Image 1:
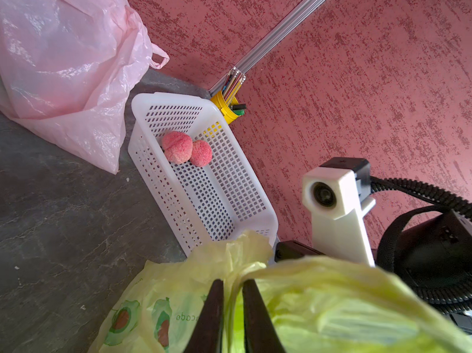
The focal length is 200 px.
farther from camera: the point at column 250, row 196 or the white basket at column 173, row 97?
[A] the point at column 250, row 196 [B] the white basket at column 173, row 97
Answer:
A
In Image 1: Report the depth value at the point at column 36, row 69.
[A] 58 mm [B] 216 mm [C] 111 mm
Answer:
B
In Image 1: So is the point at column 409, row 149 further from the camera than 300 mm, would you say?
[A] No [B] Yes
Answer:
B
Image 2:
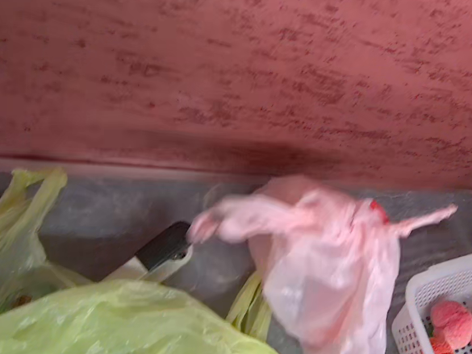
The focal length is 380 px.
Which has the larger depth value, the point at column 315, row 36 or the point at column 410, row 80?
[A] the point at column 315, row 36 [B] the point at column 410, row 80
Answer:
B
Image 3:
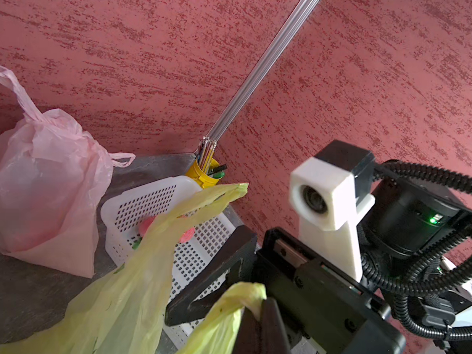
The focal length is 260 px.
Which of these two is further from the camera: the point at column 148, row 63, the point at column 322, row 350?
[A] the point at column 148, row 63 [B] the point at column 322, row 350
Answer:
A
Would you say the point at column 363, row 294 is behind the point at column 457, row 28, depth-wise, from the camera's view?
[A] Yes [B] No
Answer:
B
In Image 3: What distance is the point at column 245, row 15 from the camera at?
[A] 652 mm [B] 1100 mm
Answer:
A
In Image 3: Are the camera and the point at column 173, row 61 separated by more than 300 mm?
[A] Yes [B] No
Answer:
A
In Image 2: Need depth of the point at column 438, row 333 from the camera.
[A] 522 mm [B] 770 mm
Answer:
A
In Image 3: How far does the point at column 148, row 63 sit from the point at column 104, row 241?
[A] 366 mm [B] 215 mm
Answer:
A
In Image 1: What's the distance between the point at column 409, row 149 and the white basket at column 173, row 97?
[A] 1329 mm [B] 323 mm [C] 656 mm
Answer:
C
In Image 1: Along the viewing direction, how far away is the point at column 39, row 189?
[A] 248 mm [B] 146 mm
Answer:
A
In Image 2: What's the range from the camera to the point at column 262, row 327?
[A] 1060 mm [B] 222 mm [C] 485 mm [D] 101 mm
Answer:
C
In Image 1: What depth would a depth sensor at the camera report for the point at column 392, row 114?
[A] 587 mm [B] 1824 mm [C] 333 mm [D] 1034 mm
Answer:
A
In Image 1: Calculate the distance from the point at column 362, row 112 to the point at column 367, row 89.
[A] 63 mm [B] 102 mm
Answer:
A
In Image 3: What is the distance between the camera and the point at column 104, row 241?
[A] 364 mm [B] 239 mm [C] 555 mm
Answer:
C
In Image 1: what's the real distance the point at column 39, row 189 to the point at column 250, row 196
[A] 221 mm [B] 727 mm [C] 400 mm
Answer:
C
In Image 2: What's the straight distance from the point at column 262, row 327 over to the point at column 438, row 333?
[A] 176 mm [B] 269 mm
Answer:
B
